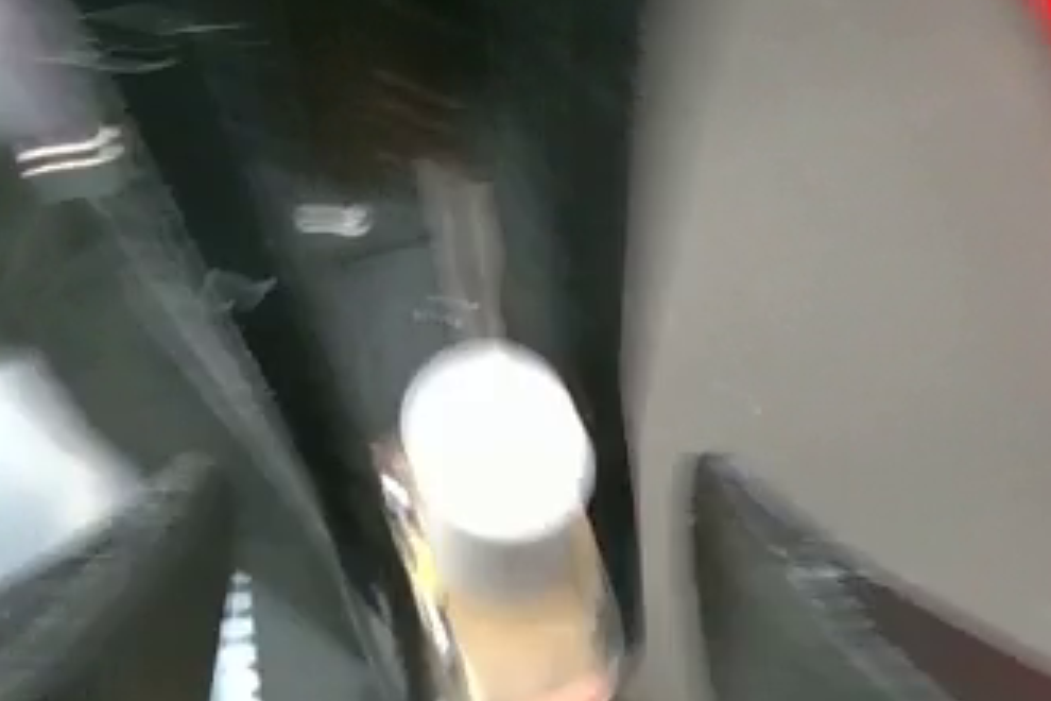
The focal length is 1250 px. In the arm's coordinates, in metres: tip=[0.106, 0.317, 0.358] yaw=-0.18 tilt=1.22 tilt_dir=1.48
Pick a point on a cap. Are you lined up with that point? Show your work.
Cap: at (495, 444)
Spot straight below the gripper: (461, 479)
Error right in the picture ≈ 0.007 m
Error up in the picture ≈ 0.001 m
Picture right, in the arm's axes = (cos(yaw), sin(yaw)) = (cos(-0.18), sin(-0.18)) = (0.984, -0.179)
Picture up, in the arm's axes = (-sin(yaw), cos(yaw)) = (0.179, 0.984)
Move = error right × picture right + error up × picture up = 0.007 × (0.984, -0.179) + 0.001 × (0.179, 0.984) = (0.007, 0.000) m
Goal = tip + move = (0.106, 0.317) + (0.007, 0.000) = (0.113, 0.317) m
Distance to move = √(0.007² + 0.000²) = 0.007 m
Lined up (within 0.02 m)? 0.007 < 0.02, so yes
